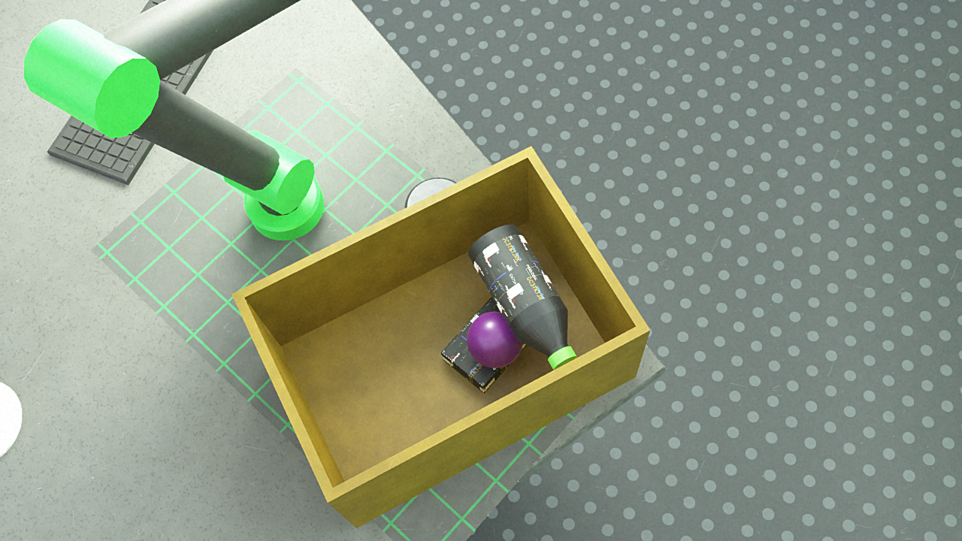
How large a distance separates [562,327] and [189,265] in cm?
51.9

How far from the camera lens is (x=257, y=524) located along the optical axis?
1.147 meters

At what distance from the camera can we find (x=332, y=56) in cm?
140.6

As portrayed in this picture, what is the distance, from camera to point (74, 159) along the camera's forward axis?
52.92 inches

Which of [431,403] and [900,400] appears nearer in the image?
[431,403]

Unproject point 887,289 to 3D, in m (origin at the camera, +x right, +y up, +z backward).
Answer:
(0.866, -0.041, -2.076)

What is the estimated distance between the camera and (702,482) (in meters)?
1.937

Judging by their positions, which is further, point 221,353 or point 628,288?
point 628,288

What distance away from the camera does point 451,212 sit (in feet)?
3.772

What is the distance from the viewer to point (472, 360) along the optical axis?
1.179 metres

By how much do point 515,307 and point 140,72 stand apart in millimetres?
466

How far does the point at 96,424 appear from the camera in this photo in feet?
3.956

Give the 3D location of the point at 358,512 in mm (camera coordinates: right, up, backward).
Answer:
(-136, -269, -1081)

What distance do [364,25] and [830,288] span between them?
119.9 cm

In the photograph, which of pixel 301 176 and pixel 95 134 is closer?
pixel 301 176

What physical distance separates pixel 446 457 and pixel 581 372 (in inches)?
6.90

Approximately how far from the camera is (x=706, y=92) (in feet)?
7.528

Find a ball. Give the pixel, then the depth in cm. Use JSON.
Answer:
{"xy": [492, 341], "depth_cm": 111.9}
